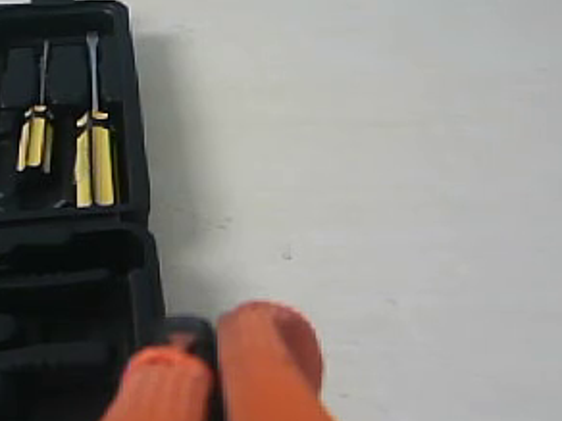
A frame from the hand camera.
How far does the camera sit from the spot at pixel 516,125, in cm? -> 52.4
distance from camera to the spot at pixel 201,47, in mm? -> 589
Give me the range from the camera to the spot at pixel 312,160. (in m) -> 0.492
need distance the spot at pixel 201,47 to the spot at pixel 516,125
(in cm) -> 19.8
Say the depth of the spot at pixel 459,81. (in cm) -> 56.4
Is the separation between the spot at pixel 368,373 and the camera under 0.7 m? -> Yep.
